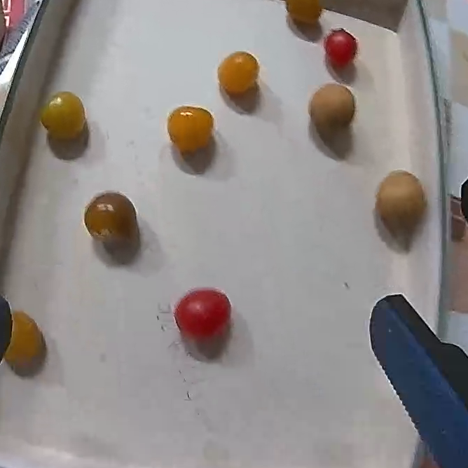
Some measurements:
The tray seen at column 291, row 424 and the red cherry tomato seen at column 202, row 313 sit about 2.9 inches from each other.
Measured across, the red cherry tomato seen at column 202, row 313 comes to 0.9 inches.
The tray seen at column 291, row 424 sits 6.9 inches from the camera.
